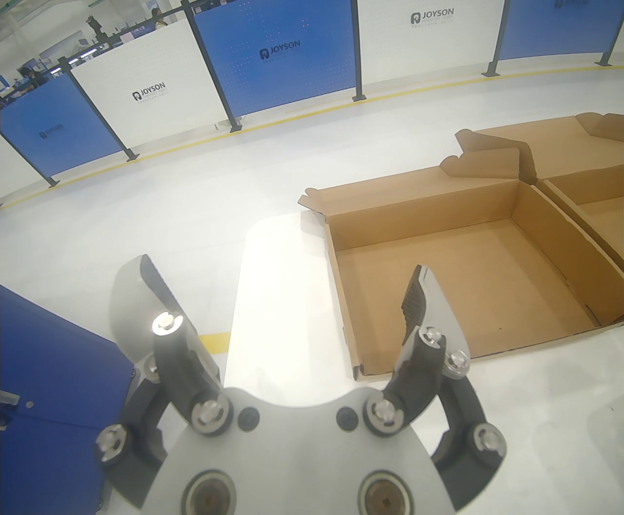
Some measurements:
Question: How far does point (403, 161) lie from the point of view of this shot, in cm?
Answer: ~171.7 cm

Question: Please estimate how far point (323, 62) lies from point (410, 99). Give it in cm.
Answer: ~97.1 cm

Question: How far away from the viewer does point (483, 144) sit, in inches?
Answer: ~17.2 in

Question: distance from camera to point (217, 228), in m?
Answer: ~1.684 m

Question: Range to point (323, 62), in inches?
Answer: ~90.0 in

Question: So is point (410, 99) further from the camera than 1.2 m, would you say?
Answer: yes

